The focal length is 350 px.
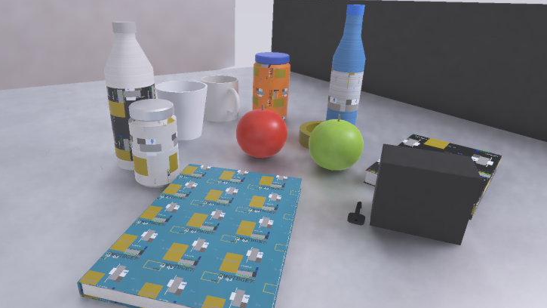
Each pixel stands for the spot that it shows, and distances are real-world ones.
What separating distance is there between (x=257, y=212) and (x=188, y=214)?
0.08m

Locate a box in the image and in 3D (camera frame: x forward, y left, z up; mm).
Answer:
[425, 192], at (383, -158, -41)

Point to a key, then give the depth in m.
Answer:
[357,216], 0.429 m

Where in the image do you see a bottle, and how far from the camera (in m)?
(347, 69), 0.663 m

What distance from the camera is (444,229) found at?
39.2 cm

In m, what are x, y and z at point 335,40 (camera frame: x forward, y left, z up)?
(1.099, -0.188, 0.349)

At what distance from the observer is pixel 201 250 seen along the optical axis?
33.4 centimetres

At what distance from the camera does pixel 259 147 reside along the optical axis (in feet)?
1.76

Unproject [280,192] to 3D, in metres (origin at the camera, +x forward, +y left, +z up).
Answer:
(0.442, -0.008, -0.049)

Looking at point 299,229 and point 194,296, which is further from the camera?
point 299,229

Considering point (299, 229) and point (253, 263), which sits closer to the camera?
point (253, 263)

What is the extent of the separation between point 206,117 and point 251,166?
0.783 feet

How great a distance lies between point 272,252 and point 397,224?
15.6 centimetres

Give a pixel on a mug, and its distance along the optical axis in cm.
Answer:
(221, 98), 71.0 cm

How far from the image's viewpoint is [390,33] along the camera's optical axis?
3.100 ft

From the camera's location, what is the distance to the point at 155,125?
0.43 meters

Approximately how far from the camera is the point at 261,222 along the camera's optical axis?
0.38 metres

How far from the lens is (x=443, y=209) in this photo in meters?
0.38

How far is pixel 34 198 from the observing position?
42.7 centimetres

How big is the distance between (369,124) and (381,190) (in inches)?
15.19
